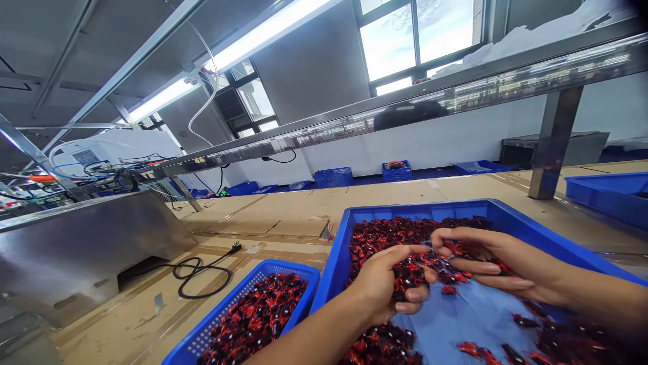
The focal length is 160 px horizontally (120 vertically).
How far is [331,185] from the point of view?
2848 millimetres

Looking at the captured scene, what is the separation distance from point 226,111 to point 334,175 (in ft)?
9.330

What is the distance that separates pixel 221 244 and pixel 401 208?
32.59 inches

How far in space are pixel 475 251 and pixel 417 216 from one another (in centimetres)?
33.4

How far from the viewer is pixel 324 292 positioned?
0.288 meters

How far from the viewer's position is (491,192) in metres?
0.694

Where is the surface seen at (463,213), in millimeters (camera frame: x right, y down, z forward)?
(436, 119, 477)

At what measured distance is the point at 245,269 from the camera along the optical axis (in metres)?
0.544

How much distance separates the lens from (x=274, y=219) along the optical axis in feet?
2.922

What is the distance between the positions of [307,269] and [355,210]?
0.952ft

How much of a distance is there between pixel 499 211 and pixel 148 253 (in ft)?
4.389

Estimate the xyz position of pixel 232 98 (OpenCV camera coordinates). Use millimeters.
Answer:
(-1589, -2026, 2837)

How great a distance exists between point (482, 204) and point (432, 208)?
5.02 inches

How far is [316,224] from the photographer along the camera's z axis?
28.67 inches

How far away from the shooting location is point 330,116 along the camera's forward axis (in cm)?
25.0

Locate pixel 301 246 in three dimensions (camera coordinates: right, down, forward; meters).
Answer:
(-0.074, 0.317, 0.601)

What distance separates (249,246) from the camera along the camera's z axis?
0.681 m

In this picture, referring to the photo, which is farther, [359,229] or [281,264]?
[359,229]

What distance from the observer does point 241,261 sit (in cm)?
59.0
